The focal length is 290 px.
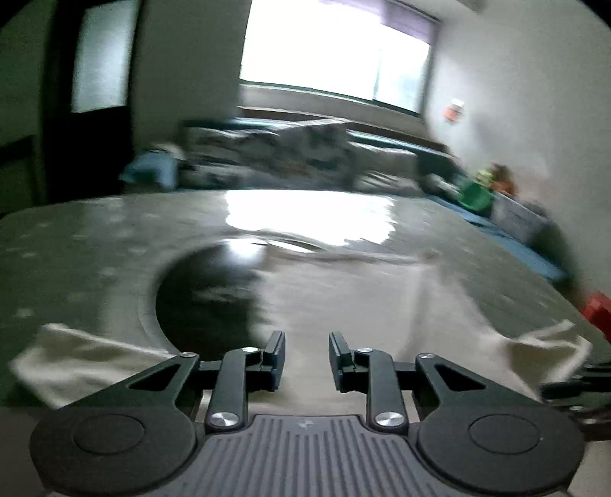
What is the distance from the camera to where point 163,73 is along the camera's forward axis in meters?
1.326

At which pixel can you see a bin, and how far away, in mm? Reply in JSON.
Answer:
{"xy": [497, 195], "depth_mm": 1702}

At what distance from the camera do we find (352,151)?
1829mm

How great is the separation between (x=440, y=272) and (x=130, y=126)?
6.700ft

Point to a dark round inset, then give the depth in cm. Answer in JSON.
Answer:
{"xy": [206, 302], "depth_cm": 28.4}

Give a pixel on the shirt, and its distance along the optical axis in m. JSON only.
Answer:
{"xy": [344, 306], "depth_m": 0.314}

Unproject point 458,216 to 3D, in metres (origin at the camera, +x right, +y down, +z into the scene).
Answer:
(0.421, -0.140, 0.697)

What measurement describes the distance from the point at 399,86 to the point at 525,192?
1690 mm

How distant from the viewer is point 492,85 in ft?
5.383

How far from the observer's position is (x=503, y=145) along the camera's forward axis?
171.2 centimetres

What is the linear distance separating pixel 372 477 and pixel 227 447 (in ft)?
0.106

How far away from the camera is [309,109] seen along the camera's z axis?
7.459 feet

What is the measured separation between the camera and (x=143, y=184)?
1005 millimetres

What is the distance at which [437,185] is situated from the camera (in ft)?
6.649

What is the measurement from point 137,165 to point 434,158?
2.192 meters

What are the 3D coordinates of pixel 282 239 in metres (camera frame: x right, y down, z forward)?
(-0.038, -0.042, 0.425)

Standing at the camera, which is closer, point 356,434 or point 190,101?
point 356,434

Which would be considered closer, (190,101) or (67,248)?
(67,248)

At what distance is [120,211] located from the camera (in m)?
0.428
